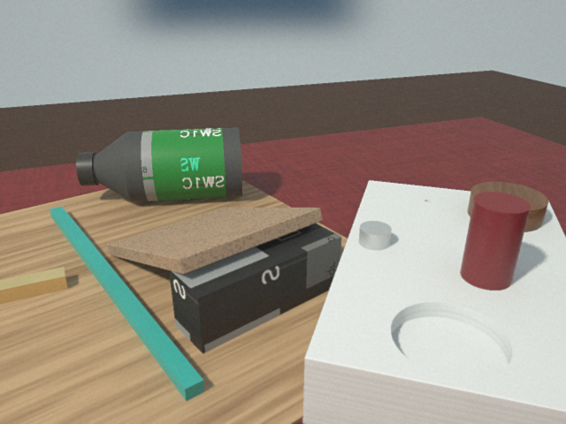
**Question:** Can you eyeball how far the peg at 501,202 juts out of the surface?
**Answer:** 5 cm

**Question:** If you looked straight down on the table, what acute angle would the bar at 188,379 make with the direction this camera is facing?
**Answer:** 37°

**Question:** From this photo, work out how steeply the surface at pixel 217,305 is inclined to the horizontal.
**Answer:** 90°

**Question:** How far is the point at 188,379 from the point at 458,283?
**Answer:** 15 cm

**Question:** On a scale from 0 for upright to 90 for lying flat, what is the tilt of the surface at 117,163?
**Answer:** 23°

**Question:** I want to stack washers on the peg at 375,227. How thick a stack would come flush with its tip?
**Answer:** 1 cm

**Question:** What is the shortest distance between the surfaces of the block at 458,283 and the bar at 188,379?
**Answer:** 5 cm

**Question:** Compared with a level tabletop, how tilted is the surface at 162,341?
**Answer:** 0°

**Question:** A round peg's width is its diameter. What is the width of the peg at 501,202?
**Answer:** 3 cm

